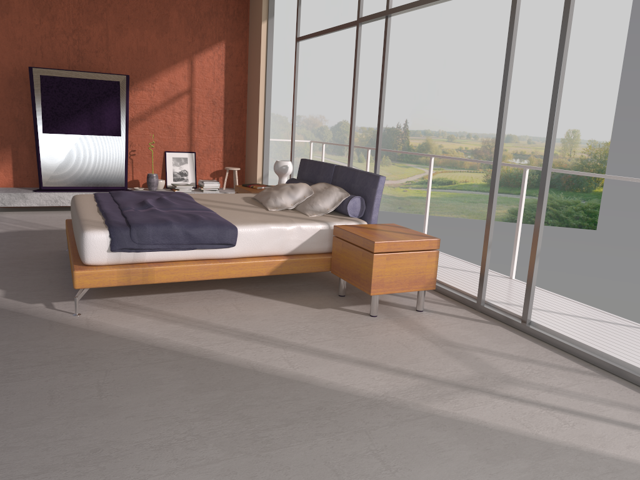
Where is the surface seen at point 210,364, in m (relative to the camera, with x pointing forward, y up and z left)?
(3.07, -0.69, 0.61)

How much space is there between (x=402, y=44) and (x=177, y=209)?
2132cm

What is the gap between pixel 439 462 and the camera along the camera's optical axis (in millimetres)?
2278

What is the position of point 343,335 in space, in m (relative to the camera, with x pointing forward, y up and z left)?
(3.59, -0.62, -0.15)

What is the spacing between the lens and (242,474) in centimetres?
213

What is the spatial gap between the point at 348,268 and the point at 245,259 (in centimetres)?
78

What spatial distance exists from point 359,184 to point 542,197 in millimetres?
1693

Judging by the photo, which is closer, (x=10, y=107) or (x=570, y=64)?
(x=10, y=107)

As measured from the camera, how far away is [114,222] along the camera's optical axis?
12.7ft

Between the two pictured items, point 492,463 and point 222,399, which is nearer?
point 492,463

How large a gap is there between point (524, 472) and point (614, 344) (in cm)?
165

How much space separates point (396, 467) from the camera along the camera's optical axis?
7.30 ft

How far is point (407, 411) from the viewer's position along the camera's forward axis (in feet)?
8.77

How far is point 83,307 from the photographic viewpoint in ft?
12.7

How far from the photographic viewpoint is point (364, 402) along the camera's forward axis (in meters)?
2.74

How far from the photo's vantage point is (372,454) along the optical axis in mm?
2308

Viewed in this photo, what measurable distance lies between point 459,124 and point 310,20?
314 inches

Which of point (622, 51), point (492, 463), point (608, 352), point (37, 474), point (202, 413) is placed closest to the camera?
point (37, 474)

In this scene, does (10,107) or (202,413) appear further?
(10,107)

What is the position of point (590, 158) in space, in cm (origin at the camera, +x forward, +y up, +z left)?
(2265, 333, -1105)

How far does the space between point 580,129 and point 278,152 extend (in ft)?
42.6

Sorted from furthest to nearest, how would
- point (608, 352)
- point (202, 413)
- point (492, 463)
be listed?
point (608, 352) > point (202, 413) > point (492, 463)

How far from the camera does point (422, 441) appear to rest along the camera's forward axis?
2.42 metres
